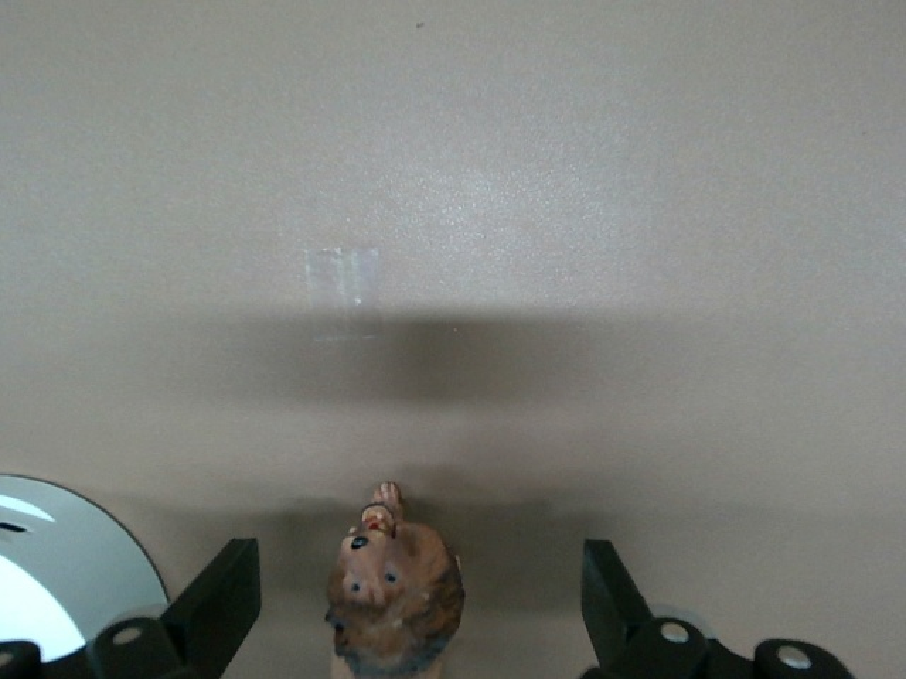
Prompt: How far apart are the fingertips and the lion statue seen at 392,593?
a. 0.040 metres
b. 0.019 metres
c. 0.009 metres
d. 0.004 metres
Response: a.

